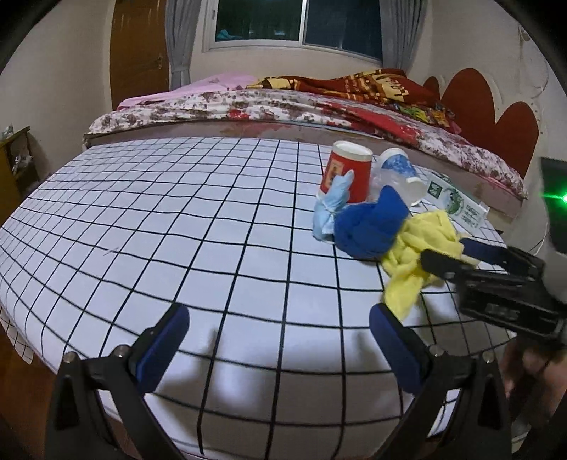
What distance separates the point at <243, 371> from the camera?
12.6 cm
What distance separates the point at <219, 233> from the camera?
22.6 cm
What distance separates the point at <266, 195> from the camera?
29.0 cm
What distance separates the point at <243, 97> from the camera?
49.6 cm
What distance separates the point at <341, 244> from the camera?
21.3 cm
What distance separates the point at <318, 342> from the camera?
14.5 cm
